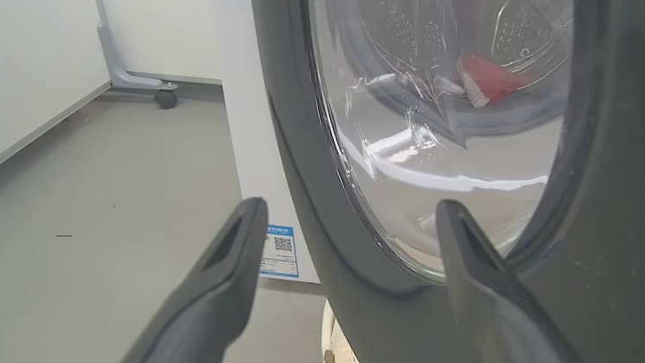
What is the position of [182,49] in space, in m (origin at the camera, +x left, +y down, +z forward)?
(0.356, -0.335, 1.075)

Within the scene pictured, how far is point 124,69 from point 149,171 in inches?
15.22

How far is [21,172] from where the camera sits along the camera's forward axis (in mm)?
962

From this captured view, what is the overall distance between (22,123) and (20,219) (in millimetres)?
228

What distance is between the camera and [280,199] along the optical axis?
553mm

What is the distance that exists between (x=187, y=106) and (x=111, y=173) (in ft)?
1.035

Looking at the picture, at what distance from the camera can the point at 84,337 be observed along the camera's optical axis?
618mm

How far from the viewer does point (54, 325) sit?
635 mm

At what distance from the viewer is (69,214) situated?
2.751ft

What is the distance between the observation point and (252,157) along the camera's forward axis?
522mm

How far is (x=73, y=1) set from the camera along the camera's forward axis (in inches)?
38.74

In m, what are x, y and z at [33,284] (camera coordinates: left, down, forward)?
(0.451, 0.161, 0.701)

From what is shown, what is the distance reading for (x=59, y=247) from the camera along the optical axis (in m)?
0.770

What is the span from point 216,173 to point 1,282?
39.9 cm

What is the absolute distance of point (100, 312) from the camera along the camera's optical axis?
654 mm

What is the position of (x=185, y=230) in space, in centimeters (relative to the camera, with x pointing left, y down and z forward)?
(24.2, 8.9, 78.7)

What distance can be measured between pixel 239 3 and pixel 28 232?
0.656m
